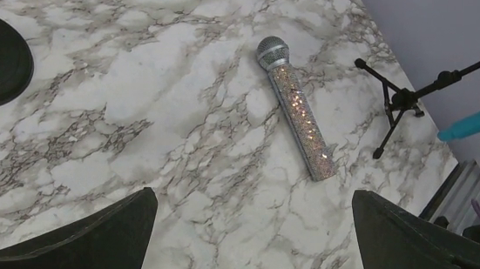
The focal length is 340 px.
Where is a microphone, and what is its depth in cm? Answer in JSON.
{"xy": [273, 51], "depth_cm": 50.7}
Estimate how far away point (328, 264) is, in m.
0.51
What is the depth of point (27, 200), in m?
0.34
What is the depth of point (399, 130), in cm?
68.9
